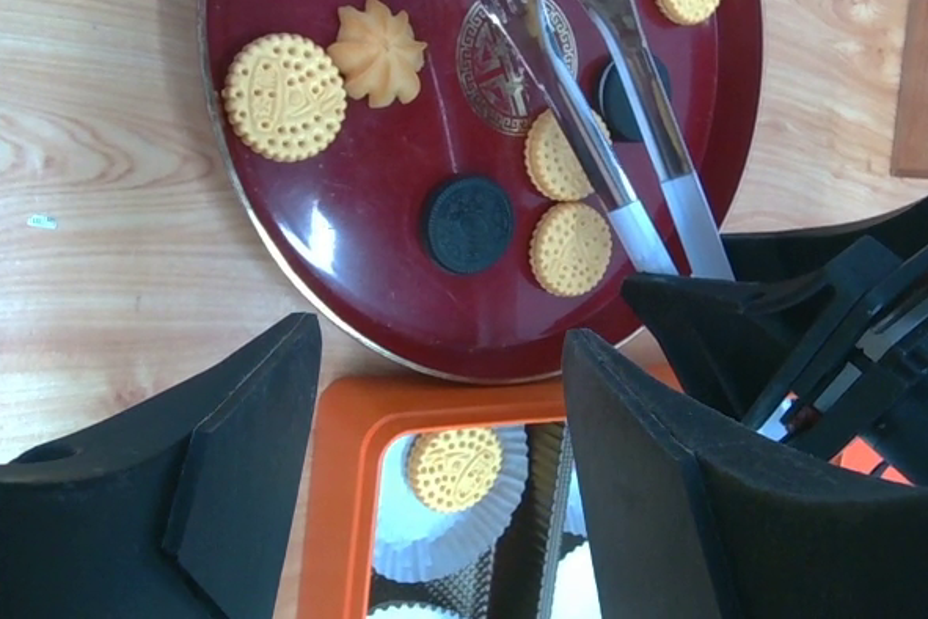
<question>If this photo were printed mirror-reversed across a two-page spread, which page would the golden cookie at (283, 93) be on, right or left? Return JSON.</question>
<answer>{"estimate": "right"}</answer>
<question>Of the two ends of the x-interval covering the golden cookie and the gold emblem, which, right or left, is set by the golden cookie? Return JSON.</question>
<answer>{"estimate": "left"}</answer>
